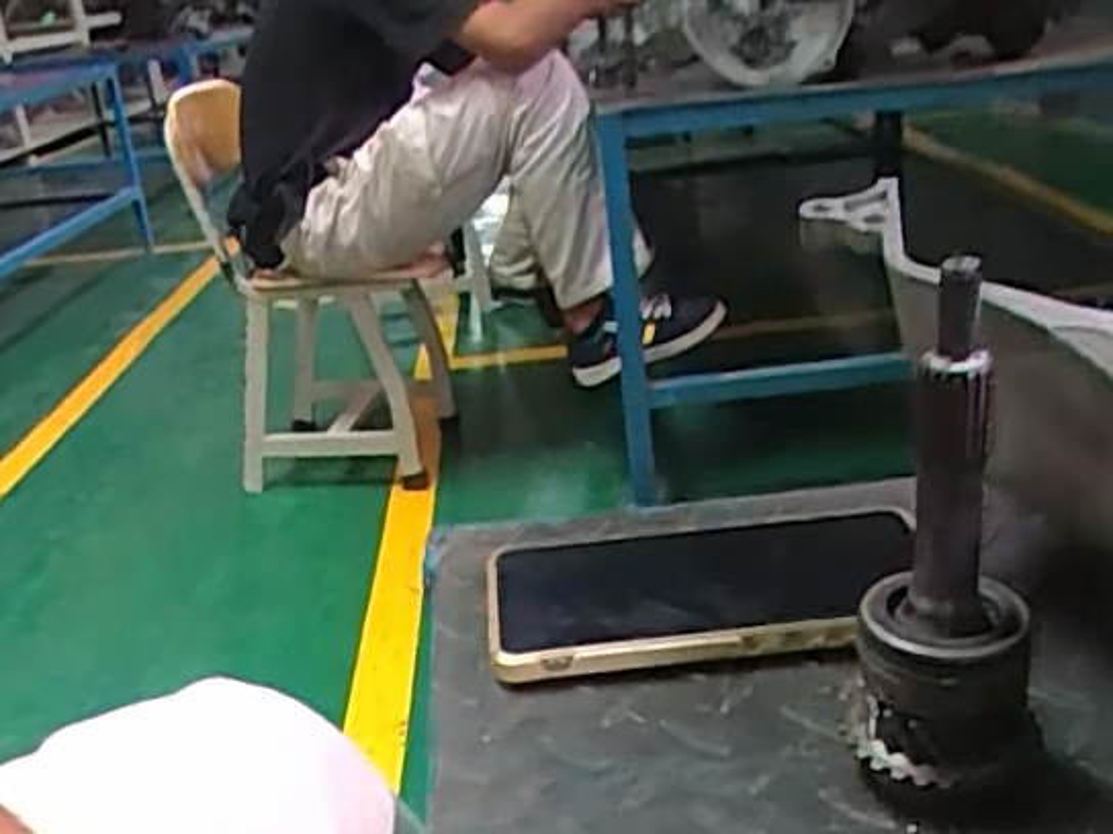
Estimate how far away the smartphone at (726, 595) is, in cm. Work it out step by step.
Edges: (486, 611), (907, 564)
Physical size parallel to the image plane ≈ 15.5 cm
Apparent size = √((907 − 486)² + (611 − 564)²) = 424 px
Focal length ≈ 1190 px
Depth = focal length × physical size / apparent size = 1190 × 15.5 / 424 = 43.5 cm
